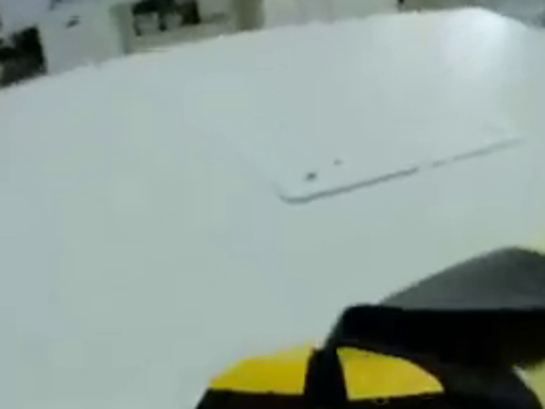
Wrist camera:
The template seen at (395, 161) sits 16 in from the camera.
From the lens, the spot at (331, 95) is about 23 in away.
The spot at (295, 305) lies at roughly 11 in from the camera.
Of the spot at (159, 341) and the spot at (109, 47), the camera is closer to the spot at (159, 341).
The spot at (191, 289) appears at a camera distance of 12 in.
